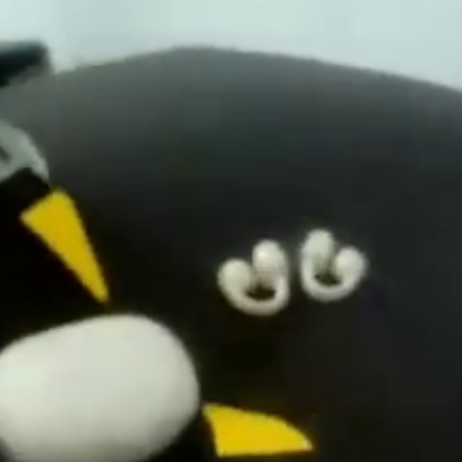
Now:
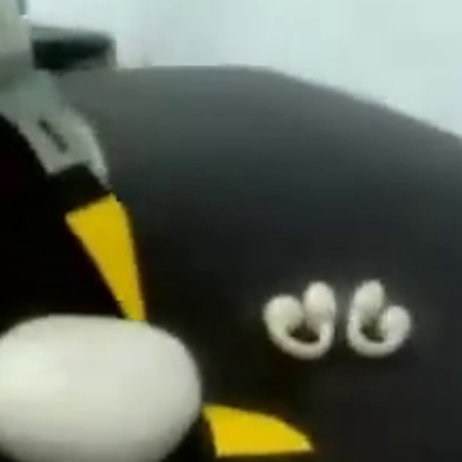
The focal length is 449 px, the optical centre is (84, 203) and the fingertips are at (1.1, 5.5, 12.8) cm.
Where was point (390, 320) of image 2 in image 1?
[343, 263]
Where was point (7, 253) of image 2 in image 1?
out of view
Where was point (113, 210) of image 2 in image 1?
[62, 204]
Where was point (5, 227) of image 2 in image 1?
out of view
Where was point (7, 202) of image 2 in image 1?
out of view
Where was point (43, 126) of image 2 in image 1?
out of view
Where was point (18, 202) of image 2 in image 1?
out of view
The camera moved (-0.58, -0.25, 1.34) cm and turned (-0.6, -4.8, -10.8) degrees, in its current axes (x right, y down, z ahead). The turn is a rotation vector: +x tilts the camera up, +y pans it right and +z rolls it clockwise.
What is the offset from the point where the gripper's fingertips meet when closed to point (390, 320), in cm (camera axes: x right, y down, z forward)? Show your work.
In image 1: (343, 263)
Lens distortion: too large to triangulate
Depth ≈ 13.7 cm
Right of the camera ≈ 11.6 cm
Down from the camera ≈ 4.4 cm
From the fingertips = (right, down, depth) - fingertips = (11.6, 4.4, 13.7) - (1.1, 5.5, 12.8) = (10.5, -1.1, 0.9) cm
Is that point where the fingertips would close? no
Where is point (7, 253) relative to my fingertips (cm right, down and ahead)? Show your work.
In image 1: out of view, so can't triangulate
Depth ≈ 17.3 cm
Right of the camera = (x - centre x) × depth / focal length = (7 - 84) × 17.3 / 449 = -3.0 cm
Down from the camera = (y - centre y) × depth / focal length = (253 - 203) × 17.3 / 449 = 1.9 cm
From the fingertips = (right, down, depth) - fingertips = (-3.0, 1.9, 17.3) - (1.1, 5.5, 12.8) = (-4.1, -3.6, 4.5) cm
Is that point where the fingertips would close? no
